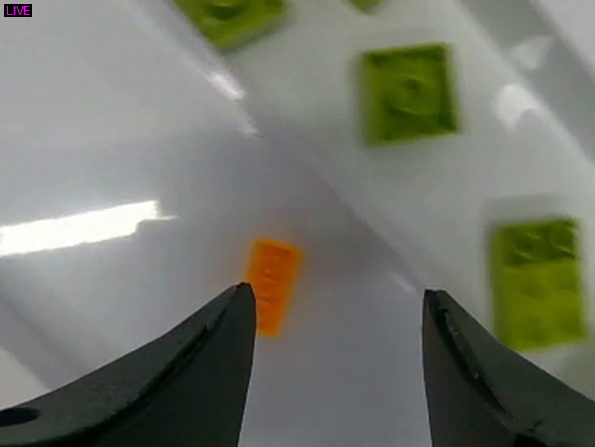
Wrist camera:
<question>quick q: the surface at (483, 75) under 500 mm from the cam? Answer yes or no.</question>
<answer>Yes.</answer>
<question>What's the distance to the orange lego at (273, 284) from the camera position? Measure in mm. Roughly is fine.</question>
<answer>220 mm.</answer>
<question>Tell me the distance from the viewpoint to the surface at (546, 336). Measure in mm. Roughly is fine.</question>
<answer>225 mm.</answer>
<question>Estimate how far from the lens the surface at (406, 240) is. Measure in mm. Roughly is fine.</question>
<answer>234 mm.</answer>
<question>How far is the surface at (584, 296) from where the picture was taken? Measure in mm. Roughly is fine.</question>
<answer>227 mm.</answer>
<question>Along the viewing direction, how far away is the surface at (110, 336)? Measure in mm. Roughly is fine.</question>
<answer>221 mm.</answer>
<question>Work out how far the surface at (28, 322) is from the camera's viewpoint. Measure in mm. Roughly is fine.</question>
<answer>218 mm.</answer>
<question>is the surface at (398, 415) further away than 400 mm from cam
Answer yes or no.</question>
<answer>No.</answer>
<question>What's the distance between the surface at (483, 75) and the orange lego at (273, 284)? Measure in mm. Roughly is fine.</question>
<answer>111 mm.</answer>
